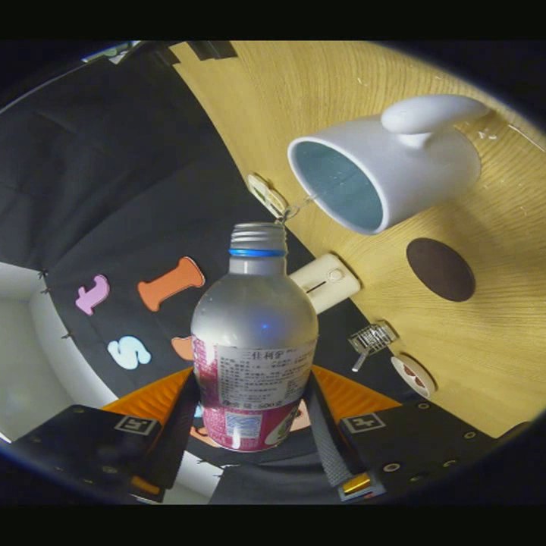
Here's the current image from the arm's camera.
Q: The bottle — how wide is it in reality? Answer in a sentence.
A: Measured across, the bottle comes to 2.3 inches.
